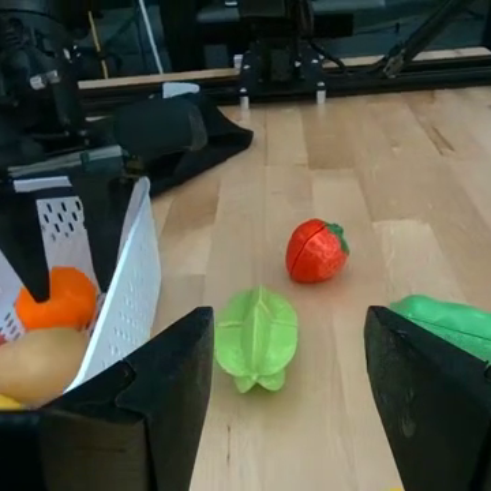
Input: After turning the picture upside down, would the orange toy fruit at column 317, row 258 end up nearer the top edge than the potato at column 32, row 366?
Output: No
Input: Someone named the side of the potato that the orange toy fruit at column 317, row 258 is on and got it wrong. Which side did they name, left or right?
Output: Left
Input: Where would you grab the potato, its right or left side, to pull it out toward the nearest side edge of the image?
Output: Left
